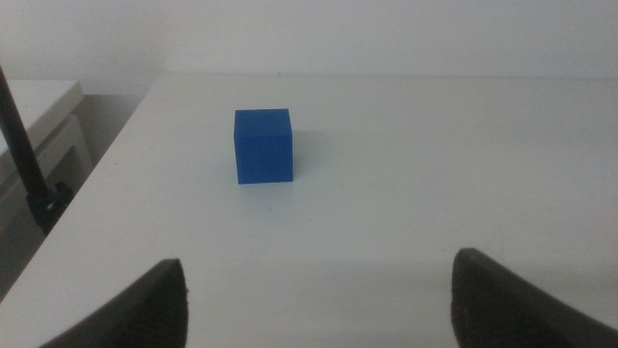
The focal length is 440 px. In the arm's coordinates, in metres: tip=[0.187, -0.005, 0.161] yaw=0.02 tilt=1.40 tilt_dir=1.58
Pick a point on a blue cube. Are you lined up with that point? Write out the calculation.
Blue cube: at (263, 126)
Where the gripper would land if it went straight down: below the picture
Error right in the picture ≈ -0.041 m
Error up in the picture ≈ 0.266 m
Picture right, in the arm's axes = (cos(yaw), sin(yaw)) = (cos(0.02), sin(0.02)) = (1.000, 0.020)
Picture up, in the arm's axes = (-sin(yaw), cos(yaw)) = (-0.020, 1.000)
Move = error right × picture right + error up × picture up = -0.041 × (1.000, 0.020) + 0.266 × (-0.020, 1.000) = (-0.046, 0.265) m
Target = tip + move = (0.187, -0.005) + (-0.046, 0.265) = (0.141, 0.260) m
Length of the move = √((-0.046)² + 0.265²) = 0.269 m
Lined up (within 0.02 m)? 0.269 ≥ 0.02, so no
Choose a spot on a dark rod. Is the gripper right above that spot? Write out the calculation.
Dark rod: at (15, 135)
Where the gripper would land if it went straight down: below the picture
Error right in the picture ≈ -0.280 m
Error up in the picture ≈ 0.297 m
Picture right, in the arm's axes = (cos(yaw), sin(yaw)) = (cos(0.02), sin(0.02)) = (1.000, 0.020)
Picture up, in the arm's axes = (-sin(yaw), cos(yaw)) = (-0.020, 1.000)
Move = error right × picture right + error up × picture up = -0.280 × (1.000, 0.020) + 0.297 × (-0.020, 1.000) = (-0.286, 0.291) m
Target = tip + move = (0.187, -0.005) + (-0.286, 0.291) = (-0.099, 0.286) m
Length of the move = √((-0.286)² + 0.291²) = 0.408 m
Lined up (within 0.02 m)? 0.408 ≥ 0.02, so no
